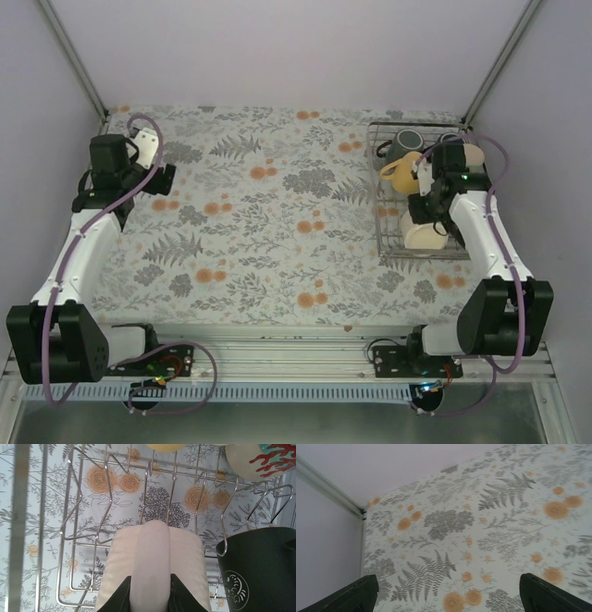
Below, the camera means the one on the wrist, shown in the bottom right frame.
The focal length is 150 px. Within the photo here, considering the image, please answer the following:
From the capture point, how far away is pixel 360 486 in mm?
464

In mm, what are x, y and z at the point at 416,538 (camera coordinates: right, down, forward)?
(-71, 27, 384)

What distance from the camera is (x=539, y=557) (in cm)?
28.6

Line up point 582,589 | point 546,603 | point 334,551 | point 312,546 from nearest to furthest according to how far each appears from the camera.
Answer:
point 546,603, point 582,589, point 312,546, point 334,551

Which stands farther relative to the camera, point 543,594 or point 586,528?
point 586,528

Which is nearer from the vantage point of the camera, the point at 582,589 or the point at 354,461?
the point at 582,589

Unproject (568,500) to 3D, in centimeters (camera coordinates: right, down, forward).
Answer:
(27.1, -6.0, 32.5)

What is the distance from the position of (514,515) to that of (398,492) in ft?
1.160

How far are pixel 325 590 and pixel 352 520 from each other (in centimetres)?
22.5

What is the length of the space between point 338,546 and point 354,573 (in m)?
0.085

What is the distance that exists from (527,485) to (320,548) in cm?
51.9

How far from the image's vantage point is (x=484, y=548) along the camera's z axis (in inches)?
12.80

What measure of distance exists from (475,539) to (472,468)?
9.25 inches

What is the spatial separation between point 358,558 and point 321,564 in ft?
0.339

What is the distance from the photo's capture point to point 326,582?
339 mm

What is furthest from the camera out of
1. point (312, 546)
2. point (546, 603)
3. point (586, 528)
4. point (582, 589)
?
point (312, 546)

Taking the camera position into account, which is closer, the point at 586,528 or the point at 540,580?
the point at 540,580

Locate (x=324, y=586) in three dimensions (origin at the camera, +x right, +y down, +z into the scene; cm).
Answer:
(-26.4, 12.8, 33.3)

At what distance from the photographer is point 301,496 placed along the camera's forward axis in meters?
0.353

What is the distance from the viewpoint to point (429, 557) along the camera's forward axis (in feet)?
1.146

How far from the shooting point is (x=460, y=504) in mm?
398

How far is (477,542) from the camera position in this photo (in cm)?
33.6

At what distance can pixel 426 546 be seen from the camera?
1.201ft
